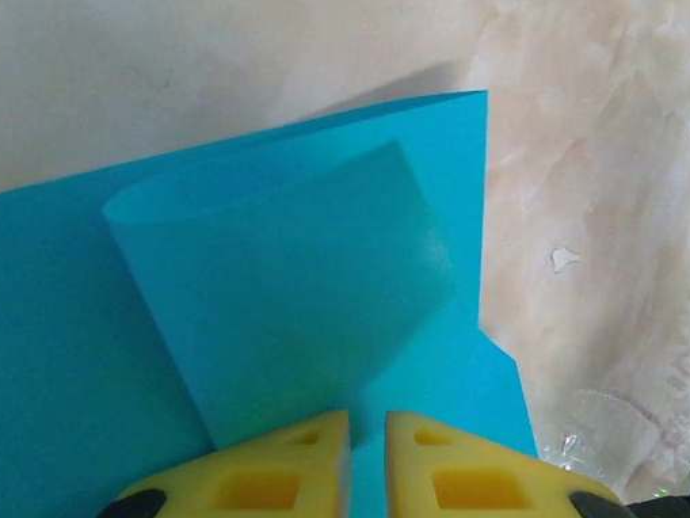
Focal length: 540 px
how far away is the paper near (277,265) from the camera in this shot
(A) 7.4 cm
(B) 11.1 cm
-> (A)
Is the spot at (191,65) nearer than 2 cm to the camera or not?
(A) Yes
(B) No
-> (B)
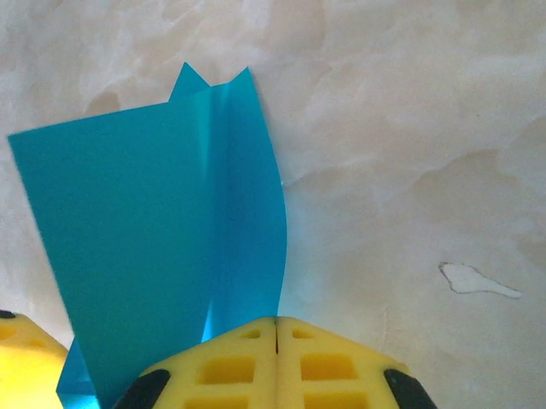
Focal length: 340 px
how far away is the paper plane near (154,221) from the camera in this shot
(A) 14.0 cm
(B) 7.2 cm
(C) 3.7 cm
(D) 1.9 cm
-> (B)
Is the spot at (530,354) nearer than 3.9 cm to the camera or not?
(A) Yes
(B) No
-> (B)
